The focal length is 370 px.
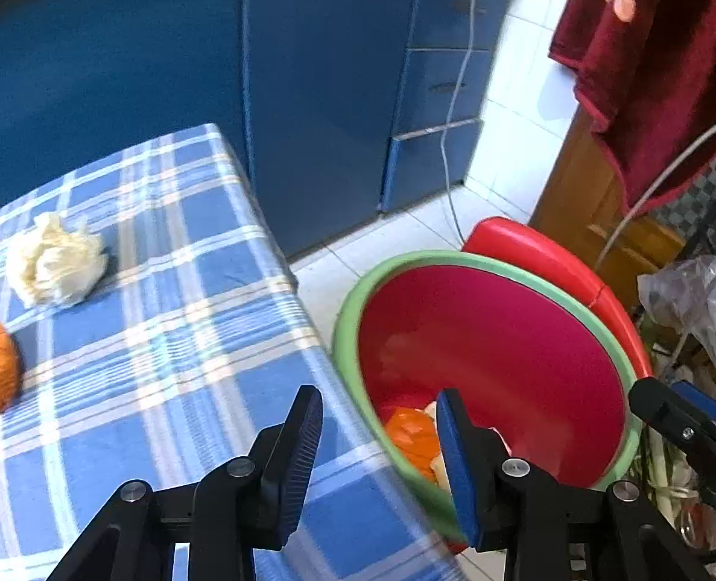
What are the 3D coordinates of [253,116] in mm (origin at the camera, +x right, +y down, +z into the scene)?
(-190, -308, 593)

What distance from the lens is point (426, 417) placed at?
415mm

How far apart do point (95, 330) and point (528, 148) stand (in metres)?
1.154

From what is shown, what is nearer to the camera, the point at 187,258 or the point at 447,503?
the point at 447,503

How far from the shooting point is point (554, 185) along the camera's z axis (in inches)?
36.14

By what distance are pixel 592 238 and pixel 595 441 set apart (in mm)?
779

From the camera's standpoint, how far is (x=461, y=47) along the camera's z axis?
788mm

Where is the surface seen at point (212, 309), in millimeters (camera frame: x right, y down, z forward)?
(-78, 10, 189)

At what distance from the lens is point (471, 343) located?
15.36 inches

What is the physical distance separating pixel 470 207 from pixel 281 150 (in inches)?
28.02

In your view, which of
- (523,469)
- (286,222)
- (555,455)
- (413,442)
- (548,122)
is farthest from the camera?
(548,122)

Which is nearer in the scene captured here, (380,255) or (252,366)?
(252,366)

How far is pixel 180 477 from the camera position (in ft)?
0.438

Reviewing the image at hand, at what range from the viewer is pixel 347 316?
24.8 cm

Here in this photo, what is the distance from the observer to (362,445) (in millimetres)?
151

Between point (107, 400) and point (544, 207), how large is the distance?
1110mm

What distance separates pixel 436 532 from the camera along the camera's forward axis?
12.9cm

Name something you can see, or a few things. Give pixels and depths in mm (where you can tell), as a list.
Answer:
- crumpled white paper ball (57,262)
- dark red towel (693,39)
- blue plaid tablecloth (162,370): 165 mm
- white cable (461,71)
